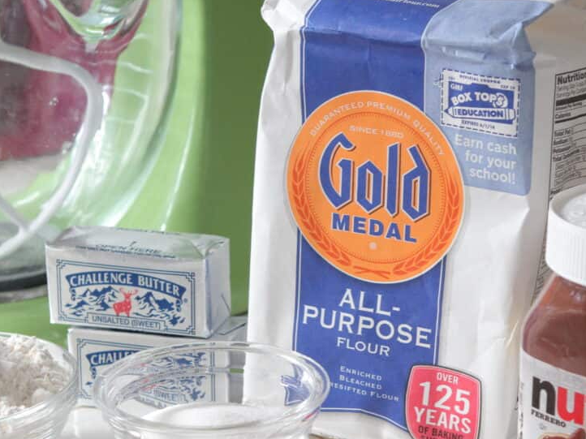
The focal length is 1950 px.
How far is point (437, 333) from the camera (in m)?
0.841
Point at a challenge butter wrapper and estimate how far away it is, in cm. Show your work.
Pixel: (139, 280)
Edges: (47, 274), (228, 287)
Span in the image = sqrt((228 - 47)^2 + (287 - 274)^2) = 181 px
Actual span ≈ 8.3 cm
Depth = focal length * actual span / span in the image = 1950 * 8.3 / 181 = 89.4 cm
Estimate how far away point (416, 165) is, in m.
0.827
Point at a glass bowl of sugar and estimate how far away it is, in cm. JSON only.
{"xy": [212, 436], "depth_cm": 77.5}
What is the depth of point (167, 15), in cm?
97.5
